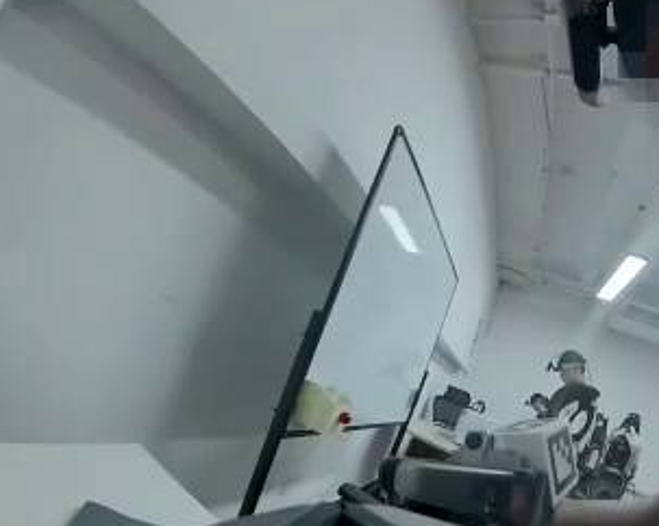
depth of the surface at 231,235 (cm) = 89.7
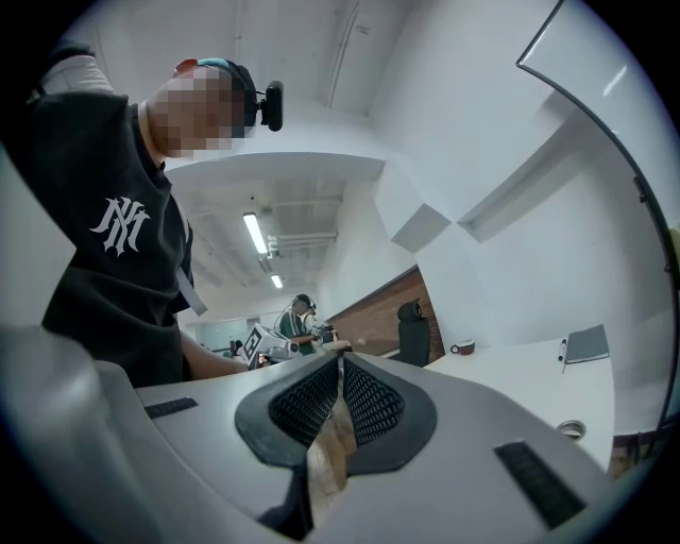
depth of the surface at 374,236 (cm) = 177.0
